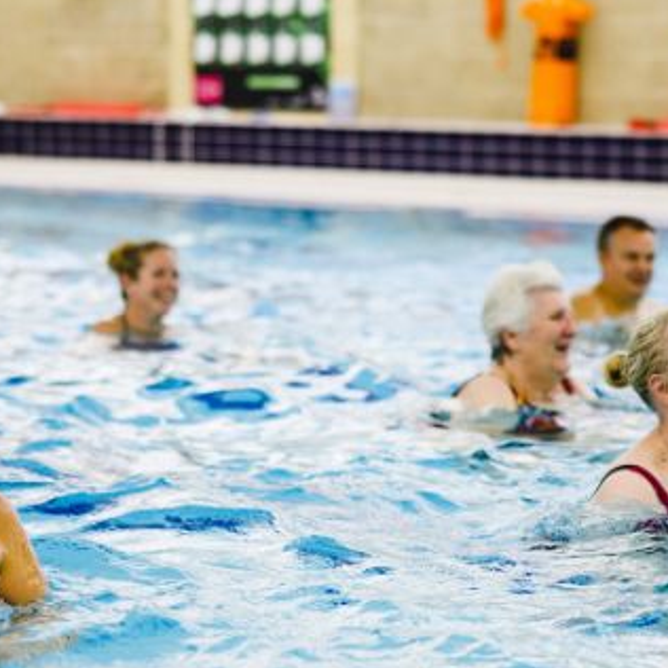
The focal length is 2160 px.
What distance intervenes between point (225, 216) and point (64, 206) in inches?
51.3

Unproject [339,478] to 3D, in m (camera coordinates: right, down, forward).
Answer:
(0.02, 0.46, 6.80)

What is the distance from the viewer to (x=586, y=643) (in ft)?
15.9

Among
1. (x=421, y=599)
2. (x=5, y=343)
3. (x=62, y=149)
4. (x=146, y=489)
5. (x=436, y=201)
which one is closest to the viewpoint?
(x=421, y=599)

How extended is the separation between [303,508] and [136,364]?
98.1 inches

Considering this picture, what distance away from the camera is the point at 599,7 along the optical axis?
15.8m

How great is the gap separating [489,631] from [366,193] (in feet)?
31.0

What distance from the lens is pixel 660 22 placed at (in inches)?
612

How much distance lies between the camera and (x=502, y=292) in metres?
6.95

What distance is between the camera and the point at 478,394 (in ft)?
23.3

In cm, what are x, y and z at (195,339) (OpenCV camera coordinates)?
(-60, 2, 940)

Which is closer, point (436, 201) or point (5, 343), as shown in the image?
point (5, 343)

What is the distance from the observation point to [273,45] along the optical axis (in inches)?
676

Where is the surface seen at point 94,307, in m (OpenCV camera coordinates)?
(-1.18, -0.13, 10.57)

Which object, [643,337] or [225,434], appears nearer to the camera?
[643,337]

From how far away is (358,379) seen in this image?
8.63 meters

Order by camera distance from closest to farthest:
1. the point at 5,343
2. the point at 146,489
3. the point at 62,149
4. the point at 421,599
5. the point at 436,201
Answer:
the point at 421,599 → the point at 146,489 → the point at 5,343 → the point at 436,201 → the point at 62,149

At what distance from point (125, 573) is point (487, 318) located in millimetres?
1923

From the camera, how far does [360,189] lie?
47.9 ft

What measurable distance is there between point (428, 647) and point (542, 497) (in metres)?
1.62

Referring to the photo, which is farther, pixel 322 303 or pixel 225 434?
pixel 322 303

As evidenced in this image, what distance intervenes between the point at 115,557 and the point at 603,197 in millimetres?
8867

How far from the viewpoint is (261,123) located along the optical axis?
16.7 m
